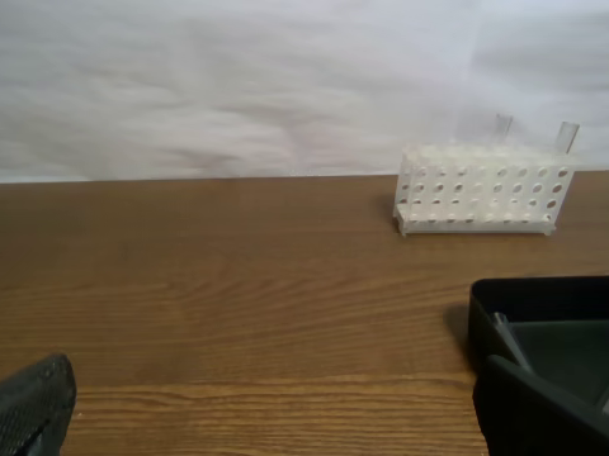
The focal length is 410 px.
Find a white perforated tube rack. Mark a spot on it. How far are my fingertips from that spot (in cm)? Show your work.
Where the fingertips would meet: pixel (273, 380), depth ≈ 9.7 cm
White perforated tube rack: pixel (473, 189), depth ≈ 46.0 cm
Forward = object depth - fingertip depth = 46.0 - 9.7 = 36.3 cm
Right of the fingertips ≈ 22.6 cm
Down from the fingertips ≈ -8.1 cm
Straight-line distance = √(forward² + right² + down²) = √(36.3² + 22.6² + (-8.1)²) = 43.5 cm
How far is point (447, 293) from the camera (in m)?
0.393
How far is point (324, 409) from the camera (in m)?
0.285
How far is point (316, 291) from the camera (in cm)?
39.7
